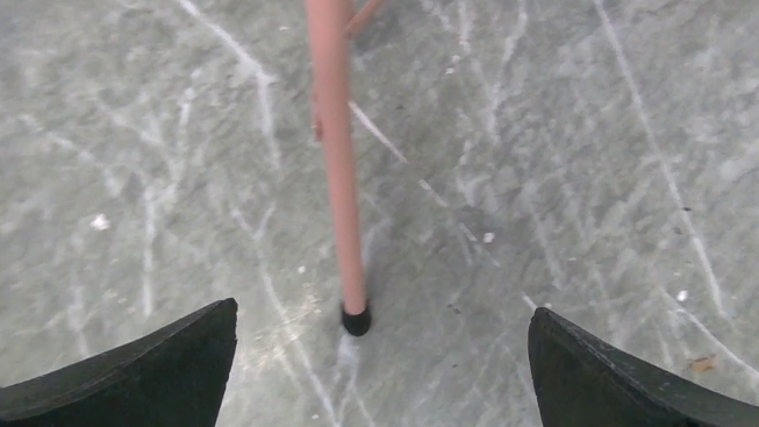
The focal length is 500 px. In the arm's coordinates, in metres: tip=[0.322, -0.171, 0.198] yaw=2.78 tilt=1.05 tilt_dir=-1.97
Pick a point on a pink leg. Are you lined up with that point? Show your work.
Pink leg: at (326, 30)
Going straight down, the gripper lands at: (375, 325)
Error right in the picture ≈ -0.020 m
Error up in the picture ≈ 0.095 m
Picture right, in the arm's axes = (cos(yaw), sin(yaw)) = (cos(2.78), sin(2.78)) = (-0.935, 0.354)
Picture up, in the arm's axes = (-sin(yaw), cos(yaw)) = (-0.354, -0.935)
Move = error right × picture right + error up × picture up = -0.020 × (-0.935, 0.354) + 0.095 × (-0.354, -0.935) = (-0.015, -0.096) m
Target = tip + move = (0.322, -0.171) + (-0.015, -0.096) = (0.307, -0.267) m
Distance to move = √((-0.015)² + (-0.096)²) = 0.097 m
Lined up (within 0.02 m)? 0.097 ≥ 0.02, so no
